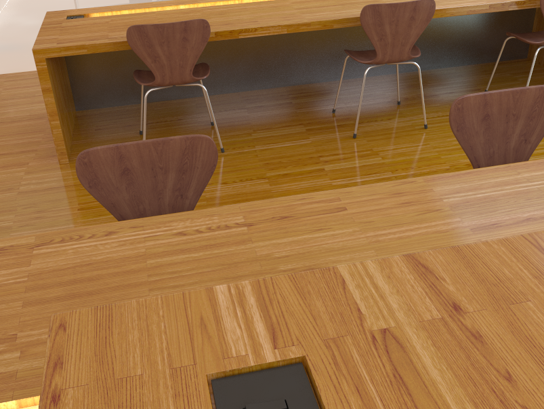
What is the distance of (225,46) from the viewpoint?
3.70 meters

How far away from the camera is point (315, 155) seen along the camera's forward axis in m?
3.06

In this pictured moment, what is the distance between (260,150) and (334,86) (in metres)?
1.02

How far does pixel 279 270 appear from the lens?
128cm

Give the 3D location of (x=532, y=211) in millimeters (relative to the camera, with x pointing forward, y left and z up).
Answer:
(1448, -622, -16)

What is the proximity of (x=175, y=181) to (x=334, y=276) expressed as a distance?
3.67ft

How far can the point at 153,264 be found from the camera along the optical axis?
4.31 ft

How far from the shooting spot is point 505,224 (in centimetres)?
140

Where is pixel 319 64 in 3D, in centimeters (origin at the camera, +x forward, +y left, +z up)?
(390, -31, 91)

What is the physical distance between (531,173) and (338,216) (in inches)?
22.0

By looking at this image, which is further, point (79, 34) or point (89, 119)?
point (89, 119)

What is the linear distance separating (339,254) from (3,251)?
0.77 metres

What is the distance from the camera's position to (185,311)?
24.1 inches

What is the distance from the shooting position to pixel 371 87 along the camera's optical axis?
152 inches

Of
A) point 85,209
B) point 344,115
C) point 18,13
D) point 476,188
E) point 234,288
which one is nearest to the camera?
point 234,288

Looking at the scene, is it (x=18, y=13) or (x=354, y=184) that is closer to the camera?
(x=354, y=184)

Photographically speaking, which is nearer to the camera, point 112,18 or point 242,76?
point 112,18

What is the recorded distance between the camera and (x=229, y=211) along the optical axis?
1.49 meters

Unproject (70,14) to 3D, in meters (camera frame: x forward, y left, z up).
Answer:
(3.31, 1.12, 1.06)

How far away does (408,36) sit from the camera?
302 cm

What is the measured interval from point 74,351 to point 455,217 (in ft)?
3.52

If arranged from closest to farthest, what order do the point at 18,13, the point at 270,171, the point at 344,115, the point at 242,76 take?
the point at 270,171 → the point at 344,115 → the point at 242,76 → the point at 18,13

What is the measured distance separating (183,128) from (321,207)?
81.2 inches
